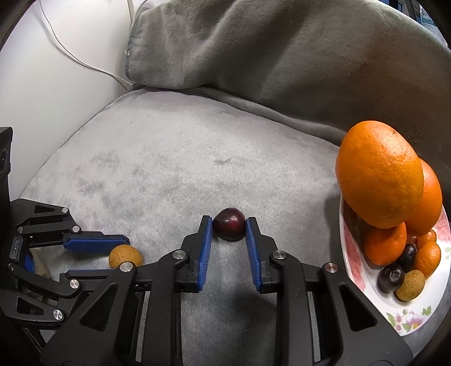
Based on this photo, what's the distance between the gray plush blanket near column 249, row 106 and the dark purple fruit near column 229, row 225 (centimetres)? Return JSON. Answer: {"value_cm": 17.5}
